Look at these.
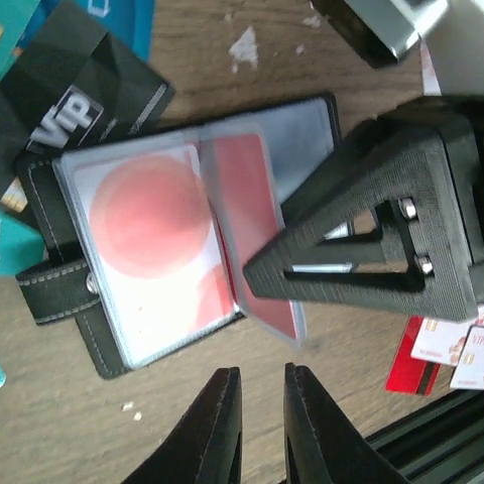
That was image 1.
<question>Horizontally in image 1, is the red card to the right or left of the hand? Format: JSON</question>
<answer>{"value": "right"}</answer>
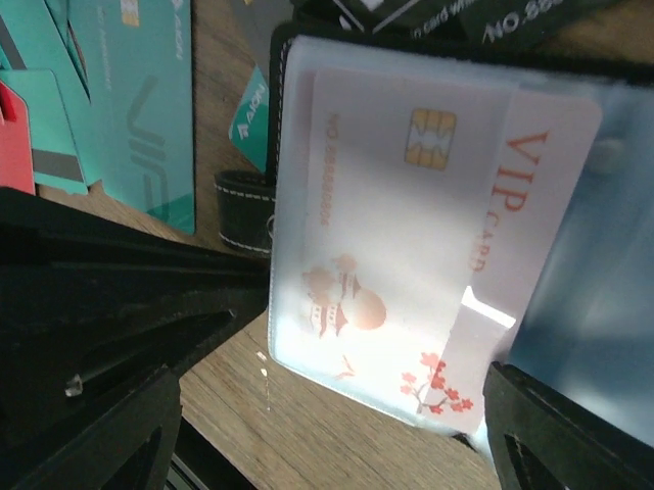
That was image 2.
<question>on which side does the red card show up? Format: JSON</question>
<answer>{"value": "left"}</answer>
